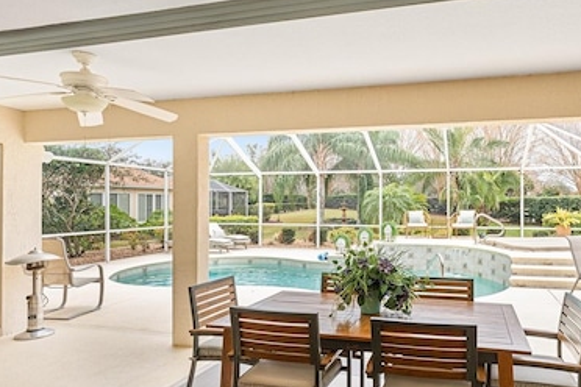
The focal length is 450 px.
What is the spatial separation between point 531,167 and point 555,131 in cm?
122

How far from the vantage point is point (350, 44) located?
9.55 feet

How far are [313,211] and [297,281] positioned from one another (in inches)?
117

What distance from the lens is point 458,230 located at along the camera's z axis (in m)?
10.5

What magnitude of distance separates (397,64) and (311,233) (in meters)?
8.47

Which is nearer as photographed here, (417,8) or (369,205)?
(417,8)

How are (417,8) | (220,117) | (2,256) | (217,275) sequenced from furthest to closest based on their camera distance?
1. (217,275)
2. (2,256)
3. (220,117)
4. (417,8)

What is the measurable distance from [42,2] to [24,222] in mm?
4513

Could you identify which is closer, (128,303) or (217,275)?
(128,303)

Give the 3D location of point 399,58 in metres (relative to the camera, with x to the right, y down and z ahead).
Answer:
(0.79, -0.97, 3.14)

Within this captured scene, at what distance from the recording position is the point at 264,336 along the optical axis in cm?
245

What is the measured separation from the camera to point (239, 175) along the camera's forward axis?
11.8 metres

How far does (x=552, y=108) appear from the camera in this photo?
329cm

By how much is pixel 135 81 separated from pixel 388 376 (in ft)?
10.7

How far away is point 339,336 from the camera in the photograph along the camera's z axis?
2.40 metres

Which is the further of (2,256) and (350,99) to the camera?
(2,256)

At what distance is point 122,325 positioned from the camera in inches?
223

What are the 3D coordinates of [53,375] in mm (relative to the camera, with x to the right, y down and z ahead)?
(-1933, 1532, 4156)

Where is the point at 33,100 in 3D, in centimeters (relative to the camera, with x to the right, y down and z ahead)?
(-248, -92, 499)

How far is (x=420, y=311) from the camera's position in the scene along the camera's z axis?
2.79 meters

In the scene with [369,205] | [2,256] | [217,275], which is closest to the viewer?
[2,256]

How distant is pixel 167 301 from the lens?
6741 mm

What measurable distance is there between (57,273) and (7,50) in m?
4.69
